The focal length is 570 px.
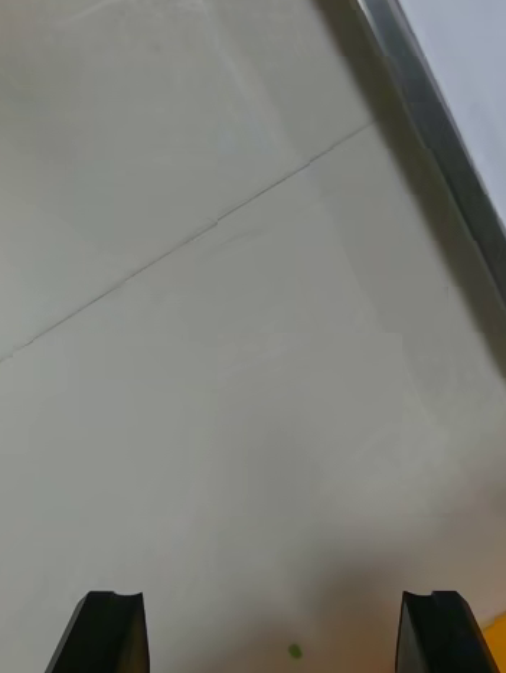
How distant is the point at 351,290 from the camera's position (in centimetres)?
24.2

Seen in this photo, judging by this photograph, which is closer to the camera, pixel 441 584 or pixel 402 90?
pixel 402 90

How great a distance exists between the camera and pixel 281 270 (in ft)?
0.79

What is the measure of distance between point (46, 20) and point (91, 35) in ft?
0.06

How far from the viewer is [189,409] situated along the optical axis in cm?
25.0

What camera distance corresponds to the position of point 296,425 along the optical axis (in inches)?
9.91

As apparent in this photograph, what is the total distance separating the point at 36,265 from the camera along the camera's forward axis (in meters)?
0.24

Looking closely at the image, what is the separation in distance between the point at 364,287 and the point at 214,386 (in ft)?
0.25

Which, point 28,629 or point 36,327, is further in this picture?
point 28,629

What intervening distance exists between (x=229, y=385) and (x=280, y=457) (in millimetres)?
40

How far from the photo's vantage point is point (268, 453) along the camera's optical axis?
254 mm

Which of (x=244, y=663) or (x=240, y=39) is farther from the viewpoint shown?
(x=244, y=663)

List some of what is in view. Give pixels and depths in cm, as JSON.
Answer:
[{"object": "metal tray", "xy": [447, 147], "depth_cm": 22.8}]

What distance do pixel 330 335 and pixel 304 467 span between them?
61 mm

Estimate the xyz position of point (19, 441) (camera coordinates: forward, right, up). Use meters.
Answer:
(0.253, -0.102, -0.046)

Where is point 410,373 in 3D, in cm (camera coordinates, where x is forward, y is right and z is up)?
(24.8, 6.9, -1.6)

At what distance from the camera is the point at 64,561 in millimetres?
263

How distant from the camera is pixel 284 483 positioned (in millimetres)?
256
